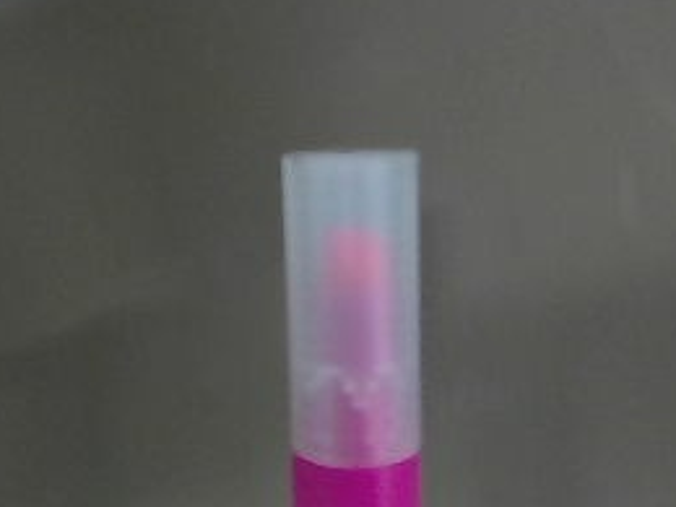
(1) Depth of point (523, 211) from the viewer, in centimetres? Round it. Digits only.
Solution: 19
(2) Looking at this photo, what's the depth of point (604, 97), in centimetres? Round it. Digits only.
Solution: 19
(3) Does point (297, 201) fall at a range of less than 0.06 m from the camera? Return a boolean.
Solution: False
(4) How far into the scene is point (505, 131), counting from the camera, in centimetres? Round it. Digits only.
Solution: 19
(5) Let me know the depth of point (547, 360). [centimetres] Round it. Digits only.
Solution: 20
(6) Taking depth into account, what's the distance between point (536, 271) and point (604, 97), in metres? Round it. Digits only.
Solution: 0.03
